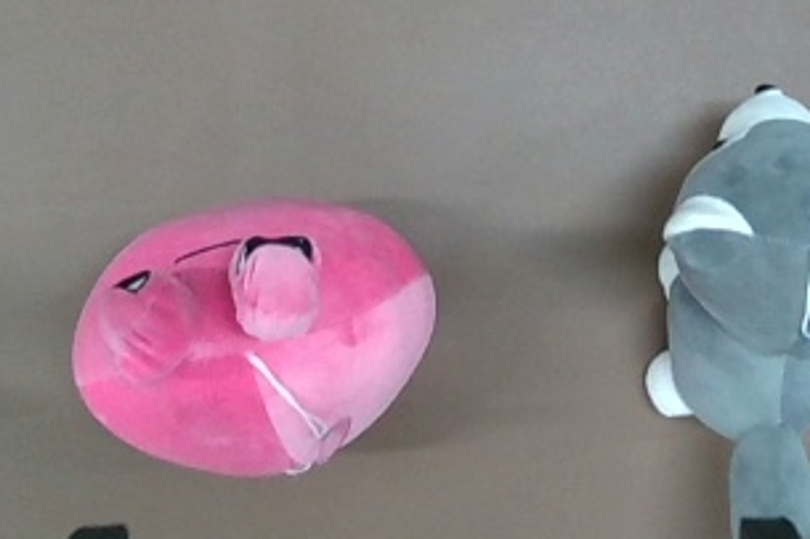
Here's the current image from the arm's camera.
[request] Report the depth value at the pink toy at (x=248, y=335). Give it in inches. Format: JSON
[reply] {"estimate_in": 19}
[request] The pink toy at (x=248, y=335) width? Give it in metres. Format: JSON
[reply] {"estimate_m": 0.18}
